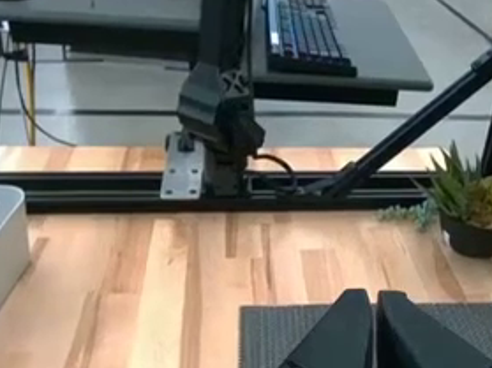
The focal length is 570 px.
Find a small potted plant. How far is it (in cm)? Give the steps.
Pixel: (475, 198)
Endpoints: (448, 235), (490, 176)
Apparent span = √((490 - 448)² + (235 - 176)²) = 72 px
Physical span ≈ 8.7 cm
Distance = focal length × physical span / apparent span = 570 × 8.7 / 72 = 68.9 cm
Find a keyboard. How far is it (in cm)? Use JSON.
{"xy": [305, 50], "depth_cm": 103.8}
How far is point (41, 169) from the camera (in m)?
0.790
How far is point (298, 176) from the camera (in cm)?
79.1
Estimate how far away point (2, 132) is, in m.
2.610
